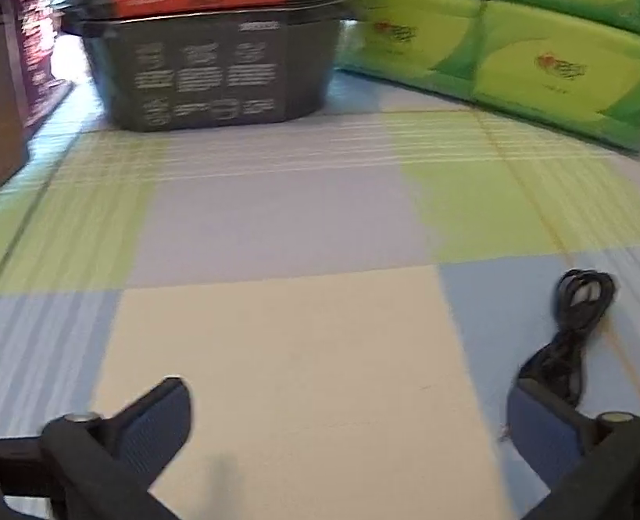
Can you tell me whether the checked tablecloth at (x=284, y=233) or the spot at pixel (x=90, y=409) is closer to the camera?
The spot at pixel (x=90, y=409).
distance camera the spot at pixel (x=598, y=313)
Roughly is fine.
Around 9 in.
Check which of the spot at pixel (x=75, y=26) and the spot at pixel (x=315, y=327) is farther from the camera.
The spot at pixel (x=75, y=26).
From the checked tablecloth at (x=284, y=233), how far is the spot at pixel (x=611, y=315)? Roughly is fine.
Around 6 in.
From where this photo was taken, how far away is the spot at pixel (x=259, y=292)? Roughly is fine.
Around 10 in.
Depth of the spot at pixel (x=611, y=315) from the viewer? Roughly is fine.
Around 9 in.
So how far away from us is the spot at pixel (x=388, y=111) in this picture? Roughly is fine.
Around 16 in.
